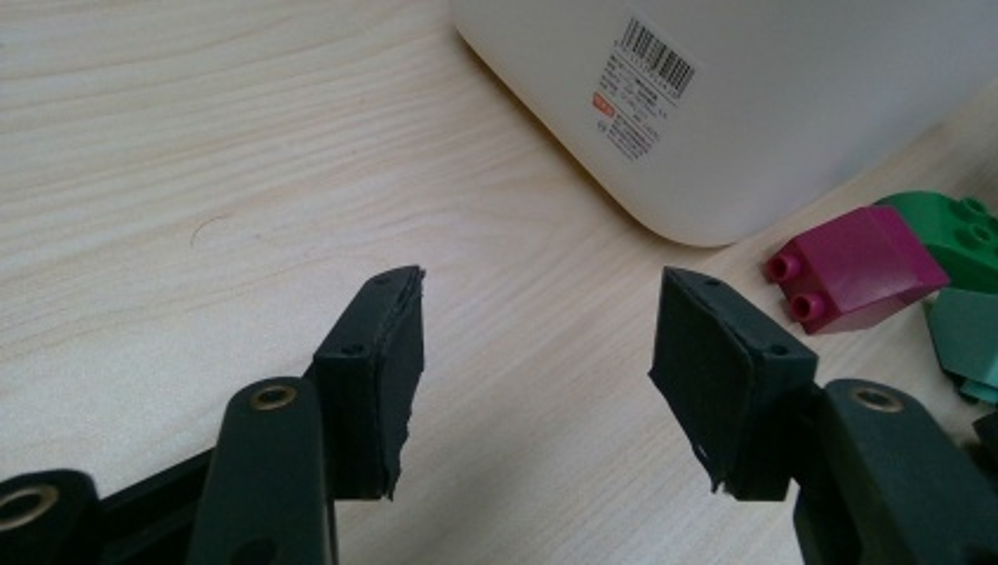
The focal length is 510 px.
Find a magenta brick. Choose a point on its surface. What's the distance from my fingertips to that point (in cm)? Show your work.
Where the fingertips would meet: at (545, 311), depth ≈ 11.2 cm
Magenta brick: at (853, 269), depth ≈ 16.2 cm
Forward = object depth − fingertip depth = 16.2 − 11.2 = 5.0 cm
Right of the fingertips ≈ 10.4 cm
Down from the fingertips ≈ -1.0 cm
Distance = √(forward² + right² + down²) = √(5.0² + 10.4² + (-1.0)²) = 11.6 cm
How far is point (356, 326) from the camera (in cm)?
7.9
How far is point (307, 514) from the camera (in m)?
0.050
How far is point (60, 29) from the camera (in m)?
0.182
